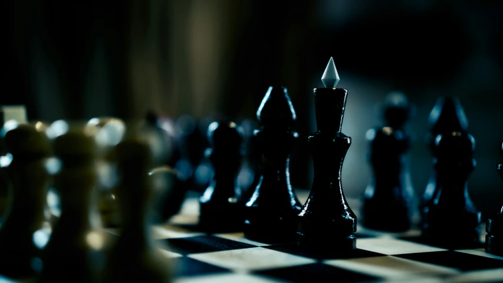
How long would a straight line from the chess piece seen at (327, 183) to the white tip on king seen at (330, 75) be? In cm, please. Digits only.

4.5

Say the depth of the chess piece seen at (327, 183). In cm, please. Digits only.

31.1

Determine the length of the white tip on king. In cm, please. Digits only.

1.3

